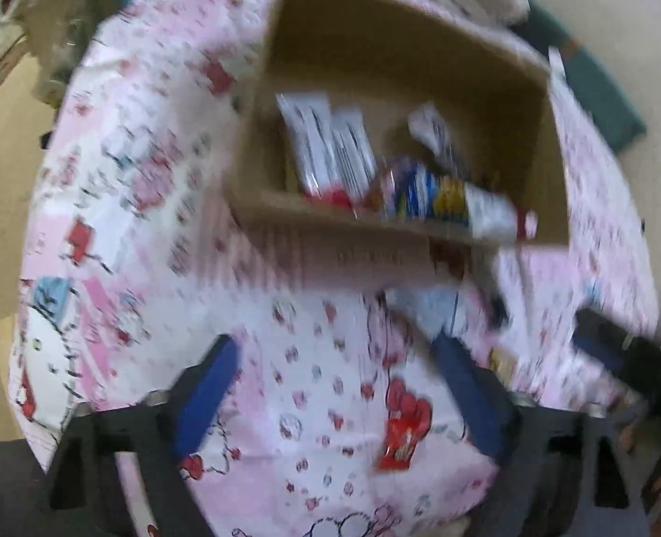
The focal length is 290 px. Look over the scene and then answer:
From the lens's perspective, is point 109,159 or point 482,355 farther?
point 482,355

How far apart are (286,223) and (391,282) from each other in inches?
4.01

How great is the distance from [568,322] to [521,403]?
1.109 ft

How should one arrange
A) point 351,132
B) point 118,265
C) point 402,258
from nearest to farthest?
point 118,265
point 351,132
point 402,258

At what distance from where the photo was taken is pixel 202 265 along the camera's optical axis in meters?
0.20

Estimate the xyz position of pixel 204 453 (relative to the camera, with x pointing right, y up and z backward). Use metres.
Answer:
(-0.086, -0.126, -0.153)

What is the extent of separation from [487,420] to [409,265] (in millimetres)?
193

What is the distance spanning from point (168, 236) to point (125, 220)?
0.04 metres

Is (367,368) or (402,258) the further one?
(402,258)

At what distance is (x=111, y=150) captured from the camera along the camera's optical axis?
192 millimetres

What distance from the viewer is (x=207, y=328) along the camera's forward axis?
183mm

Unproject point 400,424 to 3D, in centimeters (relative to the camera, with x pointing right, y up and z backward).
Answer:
(5.4, -12.1, -19.7)

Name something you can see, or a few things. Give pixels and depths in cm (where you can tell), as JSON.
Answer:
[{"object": "red candy", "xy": [399, 435], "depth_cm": 18.9}, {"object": "box", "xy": [317, 222]}]

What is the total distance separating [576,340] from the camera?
177 millimetres

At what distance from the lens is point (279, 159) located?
222 millimetres

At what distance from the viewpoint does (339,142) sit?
224 mm

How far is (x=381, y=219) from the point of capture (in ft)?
0.47

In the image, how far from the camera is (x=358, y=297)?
0.23 metres
